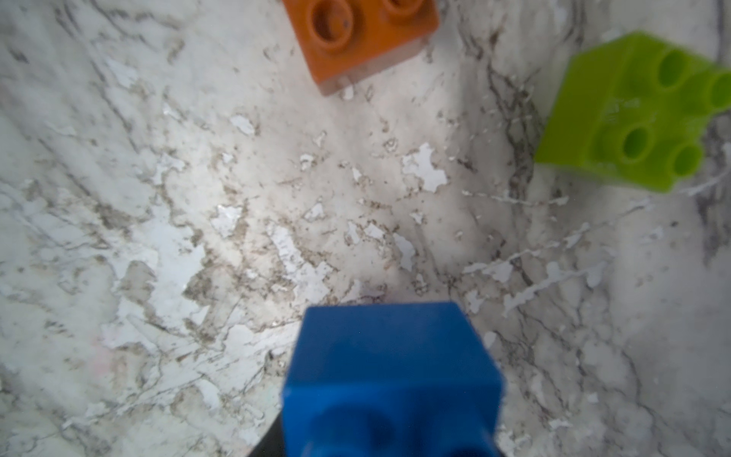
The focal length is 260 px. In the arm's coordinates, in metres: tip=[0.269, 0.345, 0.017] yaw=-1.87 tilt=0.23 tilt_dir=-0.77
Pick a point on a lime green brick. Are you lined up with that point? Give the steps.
Lime green brick: pixel (643, 94)
Spot straight below the gripper: (366, 353)
Error right in the picture ≈ 0.068 m
Error up in the picture ≈ 0.088 m
Picture right, in the arm's axes = (cos(yaw), sin(yaw)) = (cos(-1.87), sin(-1.87)) = (-0.295, -0.956)
Picture up, in the arm's axes = (-sin(yaw), cos(yaw)) = (0.956, -0.295)
Move = error right × picture right + error up × picture up = 0.068 × (-0.295, -0.956) + 0.088 × (0.956, -0.295) = (0.064, -0.091) m
Target = tip + move = (0.269, 0.345) + (0.064, -0.091) = (0.333, 0.254) m
Length of the move = √(0.064² + (-0.091)²) = 0.111 m
Lined up (within 0.02 m)? 0.111 ≥ 0.02, so no
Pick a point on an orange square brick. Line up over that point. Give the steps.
Orange square brick: pixel (356, 37)
Spot straight below the gripper: (366, 353)
Error right in the picture ≈ -0.006 m
Error up in the picture ≈ 0.097 m
Picture right, in the arm's axes = (cos(yaw), sin(yaw)) = (cos(-1.87), sin(-1.87)) = (-0.295, -0.956)
Picture up, in the arm's axes = (-sin(yaw), cos(yaw)) = (0.956, -0.295)
Move = error right × picture right + error up × picture up = -0.006 × (-0.295, -0.956) + 0.097 × (0.956, -0.295) = (0.095, -0.023) m
Target = tip + move = (0.269, 0.345) + (0.095, -0.023) = (0.364, 0.322) m
Length of the move = √(0.095² + (-0.023)²) = 0.098 m
Lined up to begin with (within 0.02 m)? 0.098 ≥ 0.02, so no
